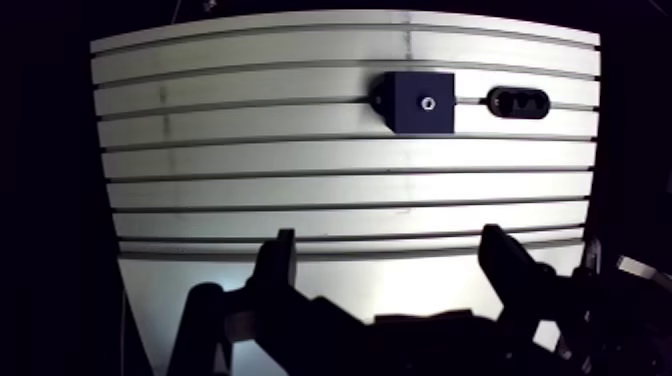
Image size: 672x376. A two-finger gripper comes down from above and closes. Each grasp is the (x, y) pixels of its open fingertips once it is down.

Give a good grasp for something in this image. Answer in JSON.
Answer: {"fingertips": [[519, 84], [520, 124]]}

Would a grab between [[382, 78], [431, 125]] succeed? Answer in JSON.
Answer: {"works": false, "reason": "finger_hits_object"}

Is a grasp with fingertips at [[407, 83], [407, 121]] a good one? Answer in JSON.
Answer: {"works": false, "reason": "too_narrow"}

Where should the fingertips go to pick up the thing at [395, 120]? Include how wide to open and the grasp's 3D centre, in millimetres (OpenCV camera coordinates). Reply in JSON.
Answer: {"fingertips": [[410, 66], [412, 137]], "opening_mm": 90, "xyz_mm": [113, -112, 460]}

